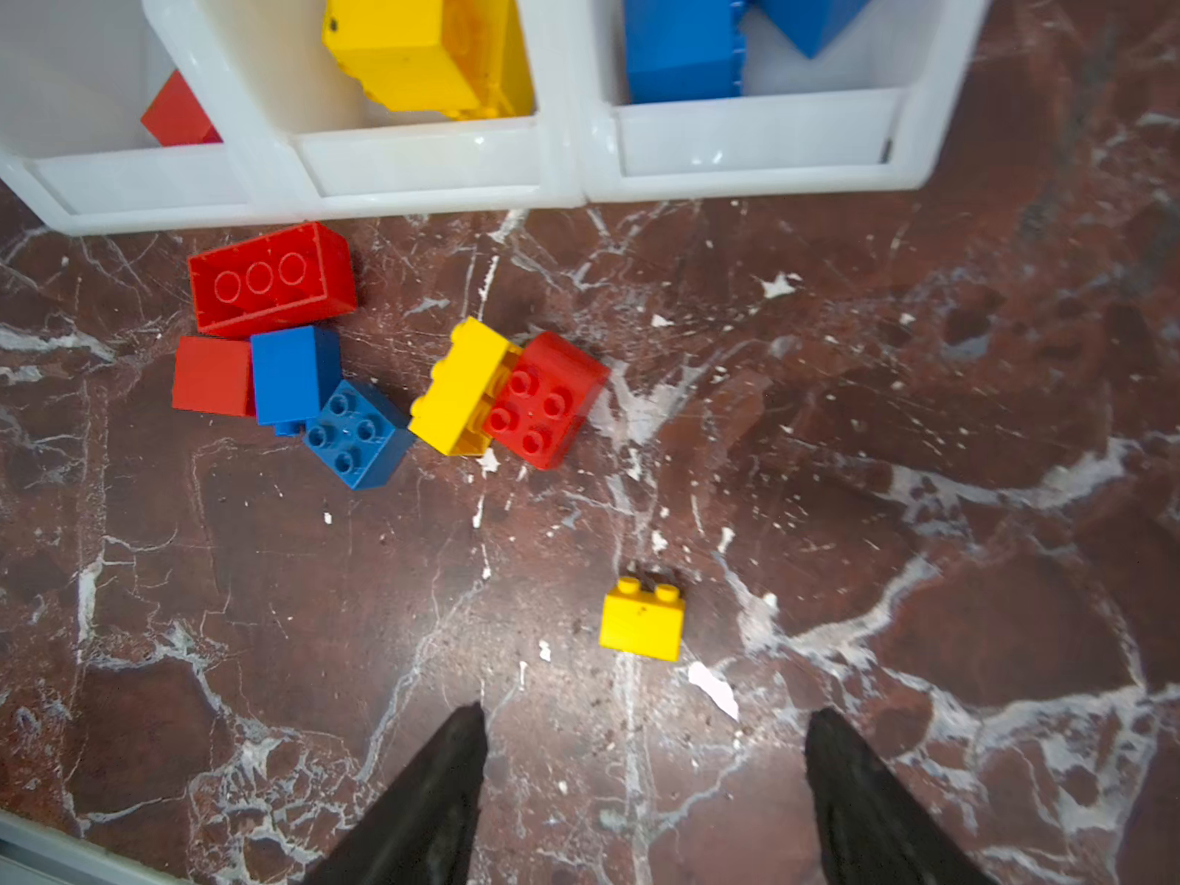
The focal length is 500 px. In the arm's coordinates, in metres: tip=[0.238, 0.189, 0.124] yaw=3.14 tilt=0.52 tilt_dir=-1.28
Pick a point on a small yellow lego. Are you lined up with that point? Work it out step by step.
Small yellow lego: at (644, 619)
Spot straight below the gripper: (681, 579)
Offset right in the image ≈ -0.013 m
Offset up in the image ≈ -0.012 m
Image right, in the arm's axes = (cos(yaw), sin(yaw)) = (cos(3.14), sin(3.14)) = (-1.000, 0.002)
Image up, in the arm's axes = (-sin(yaw), cos(yaw)) = (-0.002, -1.000)
Move = offset right × image right + offset up × image up = -0.013 × (-1.000, 0.002) + (-0.012) × (-0.002, -1.000) = (0.013, 0.012) m
Goal = tip + move = (0.238, 0.189) + (0.013, 0.012) = (0.251, 0.201) m
Distance to move = √(0.013² + 0.012²) = 0.018 m
Lined up (within 0.02 m)? 0.018 < 0.02, so yes
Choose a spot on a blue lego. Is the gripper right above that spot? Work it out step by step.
Blue lego: at (359, 437)
Spot straight below the gripper: (681, 579)
Offset right in the image ≈ -0.131 m
Offset up in the image ≈ 0.057 m
Image right, in the arm's axes = (cos(yaw), sin(yaw)) = (cos(3.14), sin(3.14)) = (-1.000, 0.002)
Image up, in the arm's axes = (-sin(yaw), cos(yaw)) = (-0.002, -1.000)
Move = offset right × image right + offset up × image up = -0.131 × (-1.000, 0.002) + 0.057 × (-0.002, -1.000) = (0.131, -0.057) m
Goal = tip + move = (0.238, 0.189) + (0.131, -0.057) = (0.369, 0.132) m
Distance to move = √(0.131² + (-0.057)²) = 0.143 m
Lined up (within 0.02 m)? 0.143 ≥ 0.02, so no
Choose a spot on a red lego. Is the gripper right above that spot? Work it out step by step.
Red lego: at (271, 284)
Spot straight below the gripper: (681, 579)
Offset right in the image ≈ -0.174 m
Offset up in the image ≈ 0.119 m
Image right, in the arm's axes = (cos(yaw), sin(yaw)) = (cos(3.14), sin(3.14)) = (-1.000, 0.002)
Image up, in the arm's axes = (-sin(yaw), cos(yaw)) = (-0.002, -1.000)
Move = offset right × image right + offset up × image up = -0.174 × (-1.000, 0.002) + 0.119 × (-0.002, -1.000) = (0.174, -0.119) m
Goal = tip + move = (0.238, 0.189) + (0.174, -0.119) = (0.412, 0.070) m
Distance to move = √(0.174² + (-0.119)²) = 0.211 m
Lined up (within 0.02 m)? 0.211 ≥ 0.02, so no
